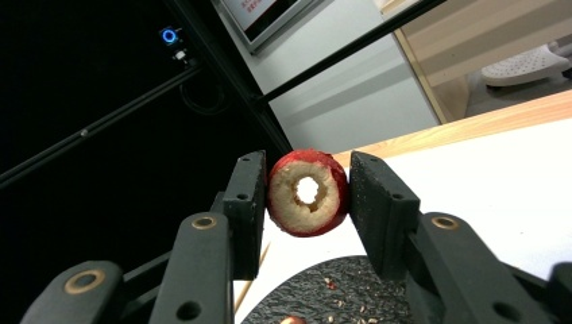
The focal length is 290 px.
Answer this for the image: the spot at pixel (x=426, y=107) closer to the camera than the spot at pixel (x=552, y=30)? nope
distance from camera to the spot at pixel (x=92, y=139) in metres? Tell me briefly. About 1.21 m.
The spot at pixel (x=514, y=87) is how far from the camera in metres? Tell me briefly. 1.79 m.
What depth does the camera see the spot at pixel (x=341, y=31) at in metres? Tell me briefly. About 1.52 m from the camera.
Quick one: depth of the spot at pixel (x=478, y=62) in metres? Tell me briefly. Looks like 1.37 m.
